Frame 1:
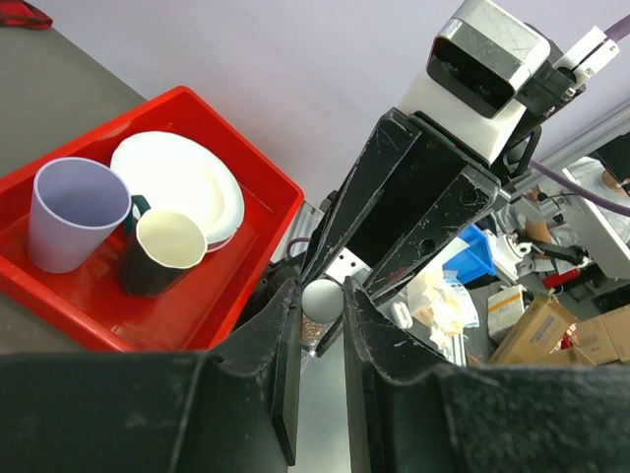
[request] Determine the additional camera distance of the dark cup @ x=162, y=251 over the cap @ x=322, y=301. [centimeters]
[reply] Approx. 34.0 cm.
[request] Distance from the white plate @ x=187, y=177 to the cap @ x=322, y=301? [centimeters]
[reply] Approx. 55.4 cm.
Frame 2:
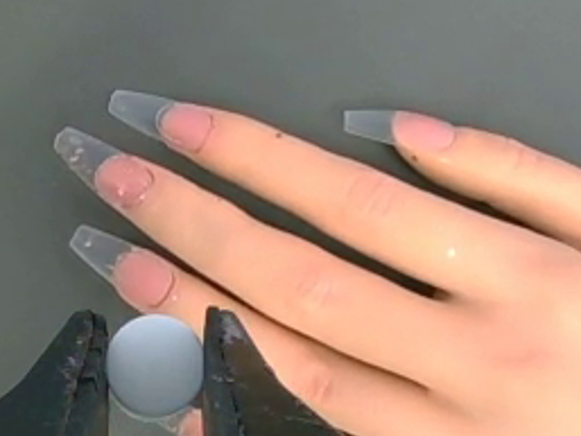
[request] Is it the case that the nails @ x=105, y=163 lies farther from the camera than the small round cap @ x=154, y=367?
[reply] Yes.
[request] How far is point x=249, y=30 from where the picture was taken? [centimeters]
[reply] Approx. 20.2 cm.
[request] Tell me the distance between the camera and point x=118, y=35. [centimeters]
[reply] Approx. 19.2 cm.
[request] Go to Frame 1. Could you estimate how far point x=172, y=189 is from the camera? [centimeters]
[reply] Approx. 60.3 cm.
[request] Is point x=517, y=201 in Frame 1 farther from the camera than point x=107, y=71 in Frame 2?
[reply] Yes.
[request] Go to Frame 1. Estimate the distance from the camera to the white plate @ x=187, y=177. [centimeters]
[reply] Approx. 62.8 cm.
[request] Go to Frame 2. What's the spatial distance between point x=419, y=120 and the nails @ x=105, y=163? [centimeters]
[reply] Approx. 7.2 cm.
